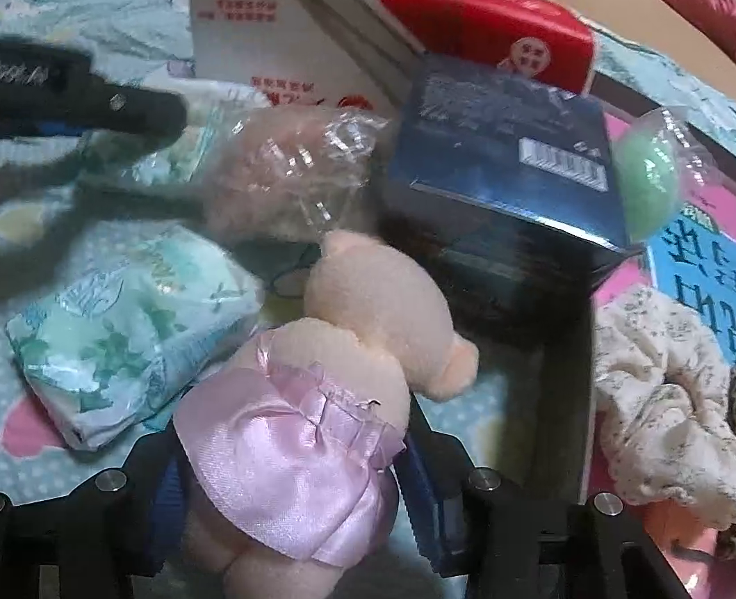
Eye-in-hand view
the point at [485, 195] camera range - 10 centimetres
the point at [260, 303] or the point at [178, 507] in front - the point at [178, 507]
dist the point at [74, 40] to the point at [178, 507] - 33 centimetres
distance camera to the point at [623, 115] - 22 centimetres
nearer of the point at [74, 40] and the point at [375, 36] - the point at [375, 36]
